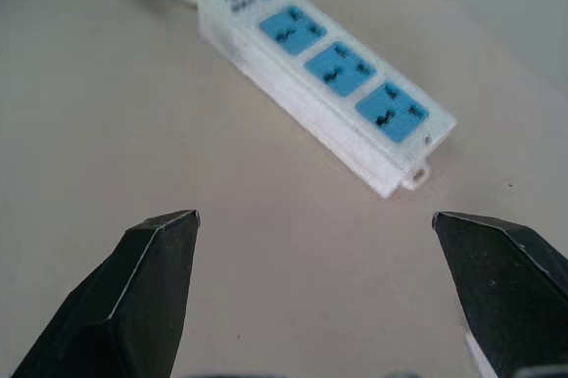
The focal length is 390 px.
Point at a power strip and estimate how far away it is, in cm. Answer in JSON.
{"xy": [370, 116], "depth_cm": 21.8}
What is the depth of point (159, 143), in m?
0.231
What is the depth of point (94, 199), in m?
0.210
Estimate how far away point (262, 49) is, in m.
0.230
